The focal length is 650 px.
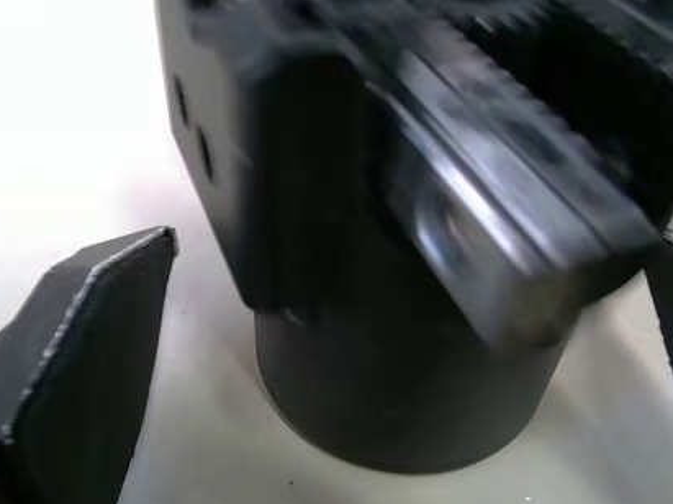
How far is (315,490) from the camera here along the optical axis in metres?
0.09

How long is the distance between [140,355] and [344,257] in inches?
1.31

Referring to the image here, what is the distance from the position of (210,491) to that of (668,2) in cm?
8.3

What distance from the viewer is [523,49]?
0.213ft

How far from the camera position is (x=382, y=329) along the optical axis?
76 mm

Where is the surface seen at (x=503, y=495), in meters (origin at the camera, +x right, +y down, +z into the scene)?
(0.024, 0.035, 0.095)

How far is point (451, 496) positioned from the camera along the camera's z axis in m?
0.10

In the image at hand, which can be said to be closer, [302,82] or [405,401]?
[302,82]

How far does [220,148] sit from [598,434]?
7.4 cm

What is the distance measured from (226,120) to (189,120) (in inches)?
0.77

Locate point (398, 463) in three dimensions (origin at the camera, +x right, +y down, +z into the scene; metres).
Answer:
(0.009, 0.030, 0.095)

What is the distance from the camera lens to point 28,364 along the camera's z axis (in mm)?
64

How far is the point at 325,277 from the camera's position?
0.07 m

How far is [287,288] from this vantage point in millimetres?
75

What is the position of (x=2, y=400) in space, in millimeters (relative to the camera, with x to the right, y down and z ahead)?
(-31, 13, 61)

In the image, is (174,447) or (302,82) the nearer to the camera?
(302,82)

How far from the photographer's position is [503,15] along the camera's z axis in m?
0.06

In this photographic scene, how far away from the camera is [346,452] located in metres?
0.10

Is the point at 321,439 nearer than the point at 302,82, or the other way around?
the point at 302,82

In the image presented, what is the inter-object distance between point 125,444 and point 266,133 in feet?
0.15

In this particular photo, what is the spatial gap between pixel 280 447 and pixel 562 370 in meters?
0.05
